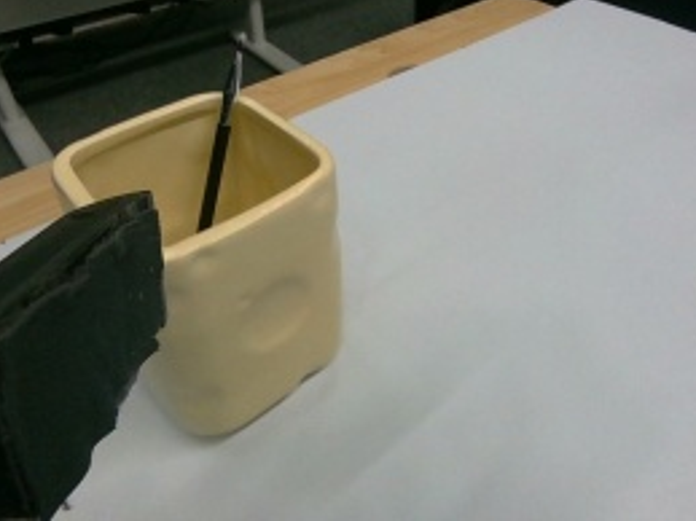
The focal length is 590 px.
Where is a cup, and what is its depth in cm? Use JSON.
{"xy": [229, 280], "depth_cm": 19.0}
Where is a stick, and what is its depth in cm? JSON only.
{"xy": [219, 146], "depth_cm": 24.0}
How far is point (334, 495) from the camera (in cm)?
22.7
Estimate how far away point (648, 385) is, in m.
0.269
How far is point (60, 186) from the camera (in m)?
0.198
